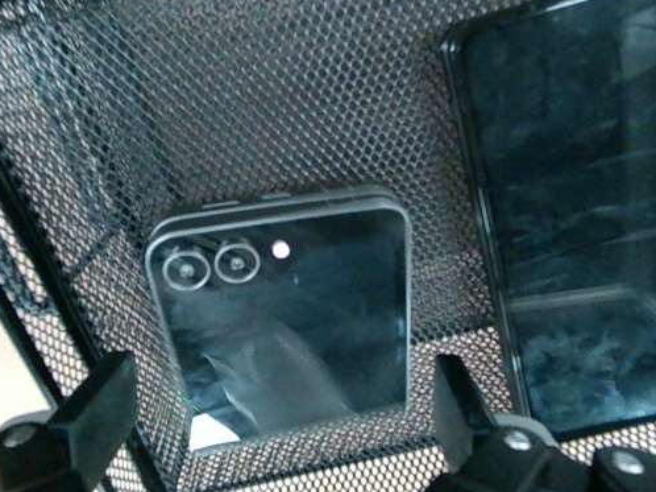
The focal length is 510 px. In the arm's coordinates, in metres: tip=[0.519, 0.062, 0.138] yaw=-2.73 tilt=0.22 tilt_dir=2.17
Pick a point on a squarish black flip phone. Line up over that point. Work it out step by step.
Squarish black flip phone: pixel (281, 318)
Spot straight below the gripper: (289, 359)
Error right in the picture ≈ -0.003 m
Error up in the picture ≈ 0.016 m
Picture right, in the arm's axes = (cos(yaw), sin(yaw)) = (cos(-2.73), sin(-2.73)) = (-0.916, -0.400)
Picture up, in the arm's axes = (-sin(yaw), cos(yaw)) = (0.400, -0.916)
Move = error right × picture right + error up × picture up = -0.003 × (-0.916, -0.400) + 0.016 × (0.400, -0.916) = (0.009, -0.013) m
New position = tip + move = (0.519, 0.062) + (0.009, -0.013) = (0.528, 0.049) m
Length of the move = √(0.009² + (-0.013)²) = 0.016 m
Lined up to begin with (within 0.02 m)? 0.016 < 0.02, so yes
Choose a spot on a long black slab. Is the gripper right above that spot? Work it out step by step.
Long black slab: pixel (597, 193)
Spot straight below the gripper: (289, 359)
Error right in the picture ≈ 0.093 m
Error up in the picture ≈ 0.056 m
Picture right, in the arm's axes = (cos(yaw), sin(yaw)) = (cos(-2.73), sin(-2.73)) = (-0.916, -0.400)
Picture up, in the arm's axes = (-sin(yaw), cos(yaw)) = (0.400, -0.916)
Move = error right × picture right + error up × picture up = 0.093 × (-0.916, -0.400) + 0.056 × (0.400, -0.916) = (-0.063, -0.088) m
New position = tip + move = (0.519, 0.062) + (-0.063, -0.088) = (0.456, -0.026) m
Length of the move = √((-0.063)² + (-0.088)²) = 0.108 m
Lined up (within 0.02 m)? 0.108 ≥ 0.02, so no
